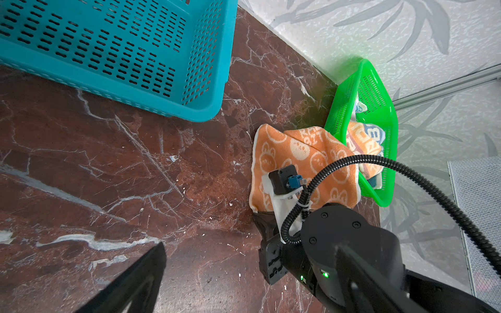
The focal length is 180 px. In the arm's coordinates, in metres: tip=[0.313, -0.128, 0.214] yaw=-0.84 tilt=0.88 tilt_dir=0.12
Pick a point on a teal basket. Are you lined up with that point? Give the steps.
Teal basket: at (145, 53)
Going straight down, the gripper lands at: (166, 220)
Offset right in the image ≈ -0.054 m
Offset up in the image ≈ 0.232 m
Image right, in the arm's axes = (cos(yaw), sin(yaw)) = (cos(-0.84), sin(-0.84)) = (0.667, -0.745)
Image up, in the arm's axes = (-sin(yaw), cos(yaw)) = (0.745, 0.667)
Move = offset right × image right + offset up × image up = -0.054 × (0.667, -0.745) + 0.232 × (0.745, 0.667) = (0.137, 0.195) m
New position = tip + move = (0.313, -0.128) + (0.137, 0.195) = (0.450, 0.067) m
Distance to move = √(0.137² + 0.195²) = 0.238 m
Lined up (within 0.02 m)? 0.238 ≥ 0.02, so no
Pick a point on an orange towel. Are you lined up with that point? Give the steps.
Orange towel: at (308, 148)
Going straight down, the gripper lands at: (166, 220)
Offset right in the image ≈ 0.241 m
Offset up in the image ≈ 0.121 m
Image right, in the arm's axes = (cos(yaw), sin(yaw)) = (cos(-0.84), sin(-0.84)) = (0.667, -0.745)
Image up, in the arm's axes = (-sin(yaw), cos(yaw)) = (0.745, 0.667)
Move = offset right × image right + offset up × image up = 0.241 × (0.667, -0.745) + 0.121 × (0.745, 0.667) = (0.251, -0.099) m
New position = tip + move = (0.313, -0.128) + (0.251, -0.099) = (0.564, -0.227) m
Distance to move = √(0.251² + (-0.099)²) = 0.270 m
Lined up (within 0.02 m)? 0.270 ≥ 0.02, so no
